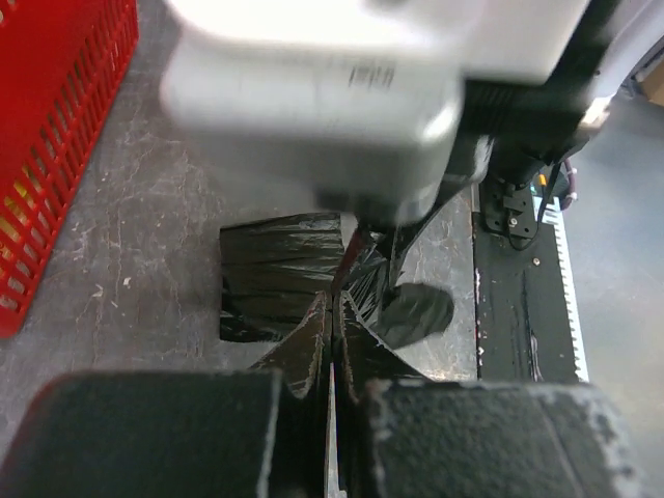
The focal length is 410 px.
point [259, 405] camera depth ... 0.033 m
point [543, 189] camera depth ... 0.545 m
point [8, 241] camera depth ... 0.286 m
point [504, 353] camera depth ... 0.426 m
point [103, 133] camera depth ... 0.438 m
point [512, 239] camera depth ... 0.489 m
